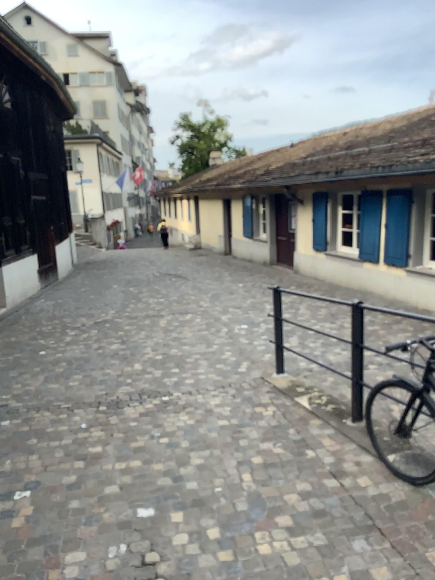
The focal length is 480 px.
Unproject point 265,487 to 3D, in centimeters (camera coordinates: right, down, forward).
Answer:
(30, 126, 294)

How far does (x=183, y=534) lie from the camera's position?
2508 mm

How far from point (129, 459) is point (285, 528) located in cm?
128

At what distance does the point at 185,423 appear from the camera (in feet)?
12.9

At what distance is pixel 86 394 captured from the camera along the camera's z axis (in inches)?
185

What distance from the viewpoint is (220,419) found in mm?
4020

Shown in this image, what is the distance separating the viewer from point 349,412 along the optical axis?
12.8 feet

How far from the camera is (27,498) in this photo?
2.90 metres

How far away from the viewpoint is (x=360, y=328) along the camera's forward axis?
356 centimetres

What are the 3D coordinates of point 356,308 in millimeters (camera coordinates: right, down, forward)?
(1029, 181, 3516)

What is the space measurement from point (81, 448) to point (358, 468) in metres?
1.97

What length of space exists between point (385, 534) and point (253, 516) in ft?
2.26

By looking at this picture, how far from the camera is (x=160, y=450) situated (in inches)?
137

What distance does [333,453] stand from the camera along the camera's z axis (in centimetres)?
333

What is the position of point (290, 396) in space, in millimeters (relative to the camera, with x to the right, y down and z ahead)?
(690, 1060, 4465)
